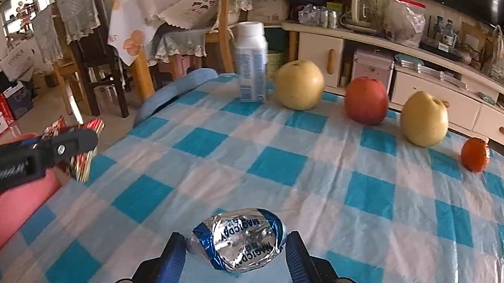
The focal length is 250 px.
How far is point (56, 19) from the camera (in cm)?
95.9
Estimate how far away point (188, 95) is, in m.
0.447
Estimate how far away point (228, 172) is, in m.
0.274
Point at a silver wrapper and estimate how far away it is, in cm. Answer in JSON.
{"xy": [238, 246], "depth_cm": 10.9}
